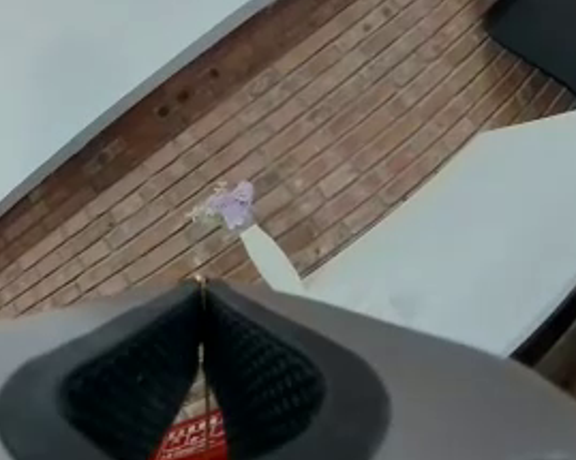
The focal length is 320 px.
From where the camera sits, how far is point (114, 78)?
0.707 meters

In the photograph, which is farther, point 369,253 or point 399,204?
point 399,204

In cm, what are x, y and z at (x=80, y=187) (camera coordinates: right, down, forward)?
(-65.5, -10.4, 89.6)

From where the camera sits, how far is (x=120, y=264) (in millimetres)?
943

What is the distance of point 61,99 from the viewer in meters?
0.707

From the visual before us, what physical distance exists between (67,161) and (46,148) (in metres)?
0.152

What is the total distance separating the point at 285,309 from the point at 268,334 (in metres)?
0.012

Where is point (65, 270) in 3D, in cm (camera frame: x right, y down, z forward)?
(-71.5, 17.9, 94.2)

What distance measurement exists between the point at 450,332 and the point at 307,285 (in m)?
0.492

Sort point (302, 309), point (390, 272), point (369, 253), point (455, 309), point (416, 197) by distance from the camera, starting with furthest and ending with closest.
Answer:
point (416, 197) > point (369, 253) > point (390, 272) > point (455, 309) > point (302, 309)

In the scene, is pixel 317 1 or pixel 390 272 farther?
pixel 317 1

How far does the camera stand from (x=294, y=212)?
0.935m

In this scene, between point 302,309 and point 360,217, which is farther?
point 360,217

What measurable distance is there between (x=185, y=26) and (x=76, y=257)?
810mm

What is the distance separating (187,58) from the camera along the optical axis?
0.761 meters

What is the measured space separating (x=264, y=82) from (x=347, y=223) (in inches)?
18.41

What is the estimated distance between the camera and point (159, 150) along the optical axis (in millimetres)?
889

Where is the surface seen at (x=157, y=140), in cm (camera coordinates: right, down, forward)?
(-38.5, -25.6, 88.3)

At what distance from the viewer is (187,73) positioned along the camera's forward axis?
852mm

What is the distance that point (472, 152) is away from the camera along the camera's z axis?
0.854 m

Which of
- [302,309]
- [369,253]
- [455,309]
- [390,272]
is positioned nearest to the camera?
[302,309]

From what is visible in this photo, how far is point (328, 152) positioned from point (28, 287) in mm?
1108

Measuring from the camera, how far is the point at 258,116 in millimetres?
885
